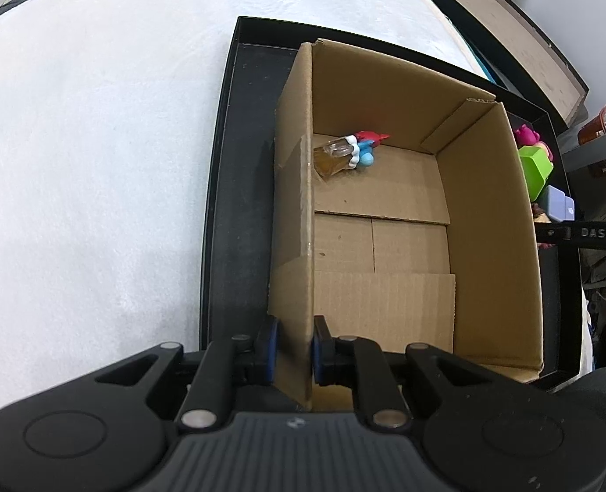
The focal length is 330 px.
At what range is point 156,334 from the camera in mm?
203

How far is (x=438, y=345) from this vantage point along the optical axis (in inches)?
9.49

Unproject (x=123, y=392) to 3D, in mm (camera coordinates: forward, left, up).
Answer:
(64, 42, -35)

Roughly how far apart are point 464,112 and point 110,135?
0.275m

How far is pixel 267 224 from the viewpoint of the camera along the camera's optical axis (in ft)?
0.781

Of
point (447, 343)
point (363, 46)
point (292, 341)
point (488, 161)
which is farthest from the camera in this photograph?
point (363, 46)

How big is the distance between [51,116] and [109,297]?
0.569 feet

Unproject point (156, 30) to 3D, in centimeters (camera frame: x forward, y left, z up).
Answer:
(25.1, 14.6, 21.7)

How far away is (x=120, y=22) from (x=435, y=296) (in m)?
0.404

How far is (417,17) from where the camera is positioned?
1.149ft

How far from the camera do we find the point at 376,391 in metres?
0.069

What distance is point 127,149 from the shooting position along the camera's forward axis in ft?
0.731

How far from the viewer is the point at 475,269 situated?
0.741ft

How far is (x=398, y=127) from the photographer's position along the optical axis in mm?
237

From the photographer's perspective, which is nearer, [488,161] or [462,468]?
[462,468]

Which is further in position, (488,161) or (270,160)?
(270,160)

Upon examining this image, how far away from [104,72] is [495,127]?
33.3 cm

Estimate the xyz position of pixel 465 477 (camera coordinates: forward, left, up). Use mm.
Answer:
(41, -29, -40)

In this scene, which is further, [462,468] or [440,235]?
[440,235]

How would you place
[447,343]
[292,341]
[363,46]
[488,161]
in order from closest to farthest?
[292,341]
[488,161]
[447,343]
[363,46]

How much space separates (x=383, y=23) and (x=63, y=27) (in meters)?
0.381

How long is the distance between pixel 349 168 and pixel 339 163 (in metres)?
0.017

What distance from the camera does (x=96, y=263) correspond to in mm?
200
